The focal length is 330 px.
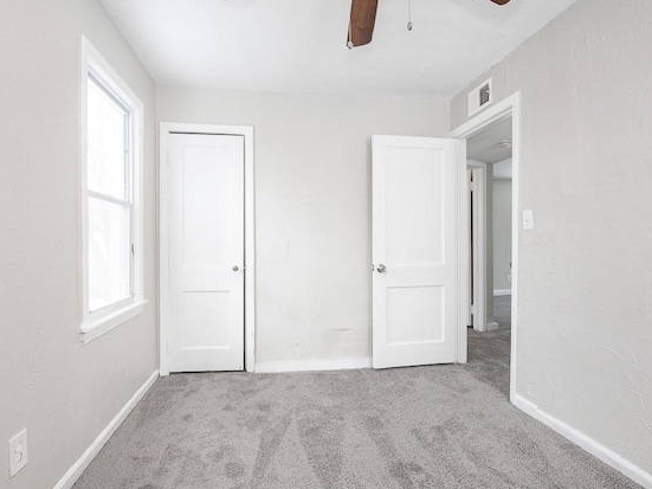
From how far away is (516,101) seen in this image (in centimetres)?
226

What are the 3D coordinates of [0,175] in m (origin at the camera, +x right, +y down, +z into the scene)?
(-1.09, -0.23, 1.05)

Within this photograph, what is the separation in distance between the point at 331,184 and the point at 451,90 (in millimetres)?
1298

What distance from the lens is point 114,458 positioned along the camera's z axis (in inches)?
63.9

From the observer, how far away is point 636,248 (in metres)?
1.58

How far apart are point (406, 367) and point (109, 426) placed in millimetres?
2199

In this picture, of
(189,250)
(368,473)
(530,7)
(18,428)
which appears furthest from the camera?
(189,250)

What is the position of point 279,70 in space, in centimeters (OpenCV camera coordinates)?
(-35, -131, 250)

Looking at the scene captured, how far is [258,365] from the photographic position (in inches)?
110

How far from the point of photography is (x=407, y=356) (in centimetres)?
290

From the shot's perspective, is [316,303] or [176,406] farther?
[316,303]

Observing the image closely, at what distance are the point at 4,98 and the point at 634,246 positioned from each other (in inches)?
102

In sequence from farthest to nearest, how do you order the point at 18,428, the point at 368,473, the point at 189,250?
the point at 189,250
the point at 368,473
the point at 18,428

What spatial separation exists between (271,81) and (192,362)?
2402 millimetres

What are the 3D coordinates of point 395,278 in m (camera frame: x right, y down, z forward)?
(0.59, 0.30, 2.87)

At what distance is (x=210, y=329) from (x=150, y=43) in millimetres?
2134

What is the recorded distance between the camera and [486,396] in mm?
2400

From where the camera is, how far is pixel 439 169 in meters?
2.94

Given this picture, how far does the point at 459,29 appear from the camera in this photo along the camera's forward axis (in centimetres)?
208

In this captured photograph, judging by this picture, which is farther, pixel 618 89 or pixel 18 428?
pixel 618 89

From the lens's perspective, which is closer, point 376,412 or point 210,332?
point 376,412

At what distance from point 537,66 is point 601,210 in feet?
3.24

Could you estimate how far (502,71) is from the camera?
240 cm
